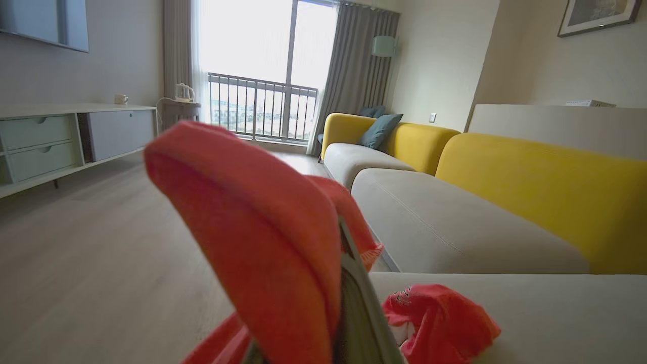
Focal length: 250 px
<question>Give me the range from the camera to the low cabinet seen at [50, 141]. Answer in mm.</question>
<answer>1302 millimetres.</answer>
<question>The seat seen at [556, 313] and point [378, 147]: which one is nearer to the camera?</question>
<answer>The seat seen at [556, 313].</answer>
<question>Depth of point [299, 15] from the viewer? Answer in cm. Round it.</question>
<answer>375 centimetres.</answer>
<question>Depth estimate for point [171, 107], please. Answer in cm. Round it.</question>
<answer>305 centimetres.</answer>
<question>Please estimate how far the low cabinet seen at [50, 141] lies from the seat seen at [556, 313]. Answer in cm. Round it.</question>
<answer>216 centimetres.</answer>
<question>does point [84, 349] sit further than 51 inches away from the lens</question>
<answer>Nope.</answer>
